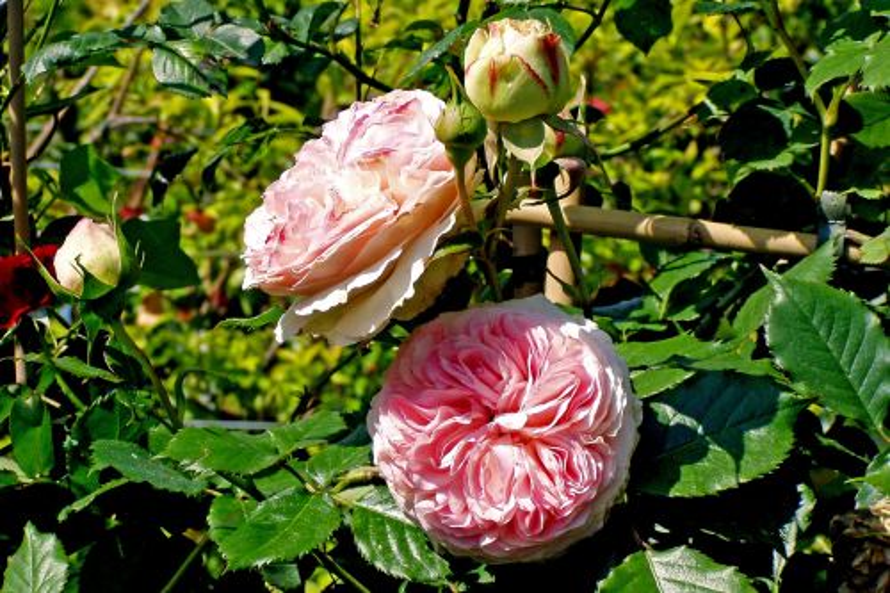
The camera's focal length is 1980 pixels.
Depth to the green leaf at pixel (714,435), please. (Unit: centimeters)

Looking through the camera, the green leaf at pixel (714,435) is about 69.3 centimeters away.

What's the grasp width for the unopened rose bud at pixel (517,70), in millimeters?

For the unopened rose bud at pixel (517,70), the width is 36 millimeters.

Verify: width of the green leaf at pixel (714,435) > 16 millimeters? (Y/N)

Y

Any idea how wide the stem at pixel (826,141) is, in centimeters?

In reality, the stem at pixel (826,141) is 0.5 centimeters wide.

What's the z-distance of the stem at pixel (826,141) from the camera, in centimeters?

In this image, the depth of the stem at pixel (826,141) is roughly 87.2 centimeters.

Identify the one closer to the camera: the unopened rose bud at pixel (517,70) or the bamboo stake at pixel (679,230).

In this photo, of the unopened rose bud at pixel (517,70) and the bamboo stake at pixel (679,230), the one closer to the camera is the unopened rose bud.

